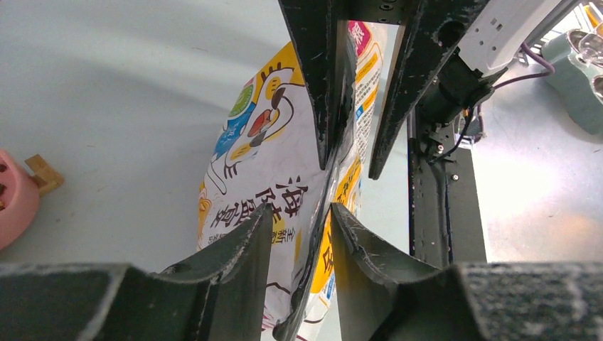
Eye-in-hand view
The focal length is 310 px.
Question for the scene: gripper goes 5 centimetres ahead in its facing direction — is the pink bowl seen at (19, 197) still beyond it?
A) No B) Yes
B)
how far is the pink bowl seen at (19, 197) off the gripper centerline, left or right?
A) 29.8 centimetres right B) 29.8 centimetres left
B)
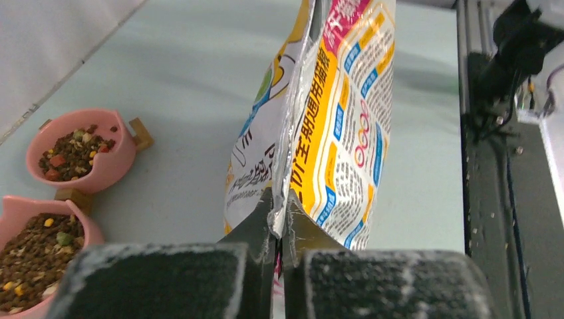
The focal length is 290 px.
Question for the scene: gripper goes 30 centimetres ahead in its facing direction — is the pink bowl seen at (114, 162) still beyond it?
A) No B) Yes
A)
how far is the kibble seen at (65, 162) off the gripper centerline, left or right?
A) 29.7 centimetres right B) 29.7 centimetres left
B)
